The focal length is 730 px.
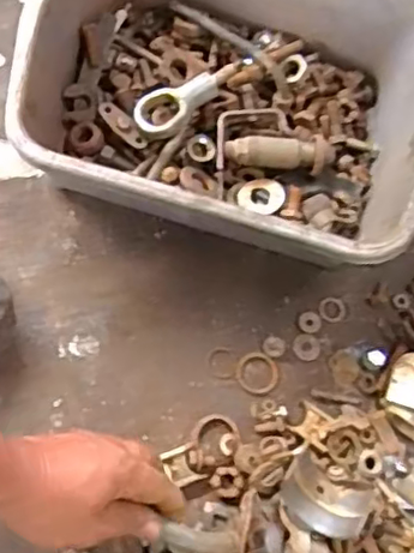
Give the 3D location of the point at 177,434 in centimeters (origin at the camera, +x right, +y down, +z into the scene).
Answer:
(-2.5, 12.7, 59.9)

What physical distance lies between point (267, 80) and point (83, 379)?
31.0cm

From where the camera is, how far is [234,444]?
59.9cm

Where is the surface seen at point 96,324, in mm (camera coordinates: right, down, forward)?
(-94, 40, 616)

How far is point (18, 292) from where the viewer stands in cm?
61.6

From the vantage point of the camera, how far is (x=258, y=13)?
648mm

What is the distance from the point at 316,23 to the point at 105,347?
33.9 cm

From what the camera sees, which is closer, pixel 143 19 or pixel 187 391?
pixel 187 391

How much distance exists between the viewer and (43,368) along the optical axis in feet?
1.966

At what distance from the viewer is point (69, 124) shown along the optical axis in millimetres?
648

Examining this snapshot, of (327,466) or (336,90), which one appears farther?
(336,90)

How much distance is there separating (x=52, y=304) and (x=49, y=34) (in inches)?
8.88

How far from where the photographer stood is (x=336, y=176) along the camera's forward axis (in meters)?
0.642

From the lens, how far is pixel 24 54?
1.789 ft

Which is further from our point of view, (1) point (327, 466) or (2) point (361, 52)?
(2) point (361, 52)

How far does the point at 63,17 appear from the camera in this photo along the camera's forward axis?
588 mm

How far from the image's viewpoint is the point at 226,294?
0.638 metres

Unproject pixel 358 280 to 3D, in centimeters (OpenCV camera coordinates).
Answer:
(12.9, 0.2, 64.7)

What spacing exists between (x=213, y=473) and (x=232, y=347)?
0.337ft

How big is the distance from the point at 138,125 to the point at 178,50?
0.090m

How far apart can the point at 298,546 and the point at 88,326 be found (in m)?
0.234
